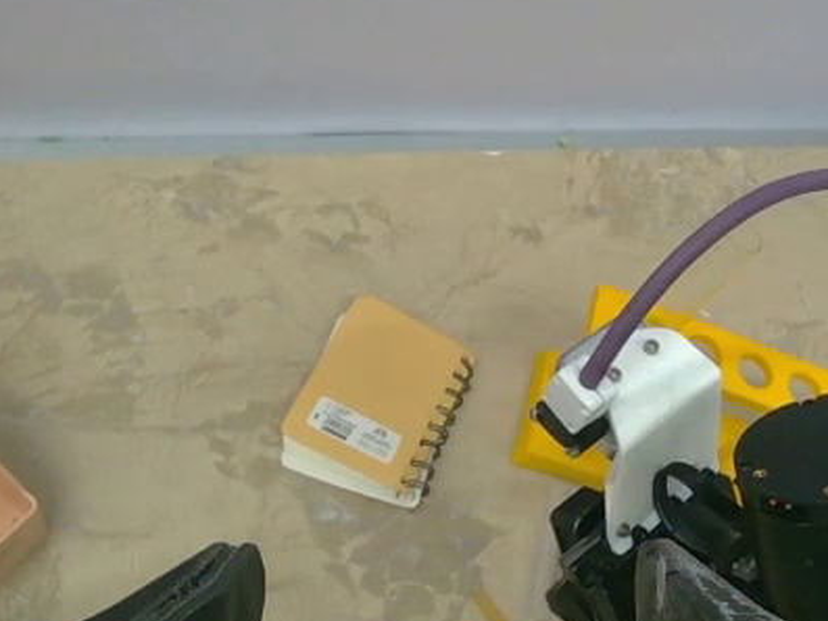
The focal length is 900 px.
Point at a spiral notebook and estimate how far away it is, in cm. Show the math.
Location: (372, 413)
Endpoints: (312, 375), (449, 430)
Apparent span = √((449 - 312)² + (430 - 375)²) = 148 px
True span ≈ 8.3 cm
Distance from the camera = focal length · true span / apparent span = 900 · 8.3 / 148 = 50.5 cm
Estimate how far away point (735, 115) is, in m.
0.717
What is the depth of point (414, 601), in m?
0.481
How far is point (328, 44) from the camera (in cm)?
53.8
